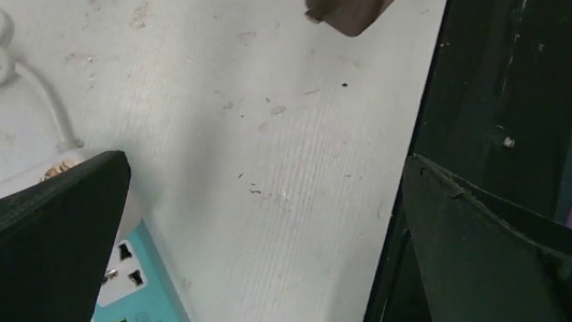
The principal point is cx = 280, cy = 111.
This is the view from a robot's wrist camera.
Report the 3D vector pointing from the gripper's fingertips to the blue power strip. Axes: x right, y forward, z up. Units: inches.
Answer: -3.4, 6.0, -4.7
